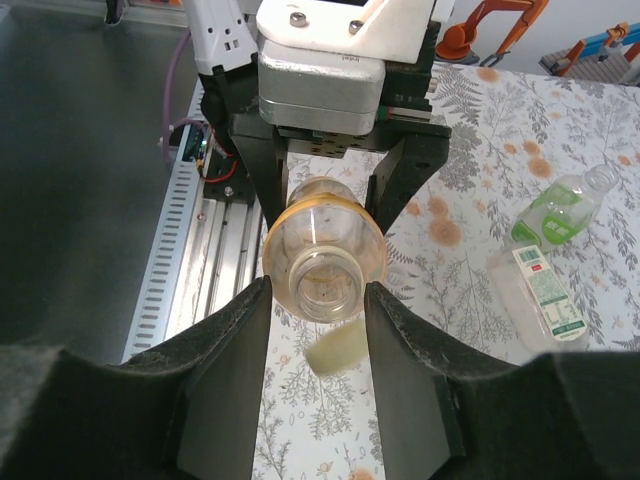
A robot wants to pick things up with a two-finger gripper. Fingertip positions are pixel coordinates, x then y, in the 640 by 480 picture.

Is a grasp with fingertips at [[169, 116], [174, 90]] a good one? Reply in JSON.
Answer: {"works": true}

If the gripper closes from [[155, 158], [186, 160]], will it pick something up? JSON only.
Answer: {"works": false, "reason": "misses"}

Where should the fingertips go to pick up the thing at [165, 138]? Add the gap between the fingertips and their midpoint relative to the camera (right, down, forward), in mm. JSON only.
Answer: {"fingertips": [[153, 104], [185, 106]], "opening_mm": 44, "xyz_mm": [-211, -184, 541]}

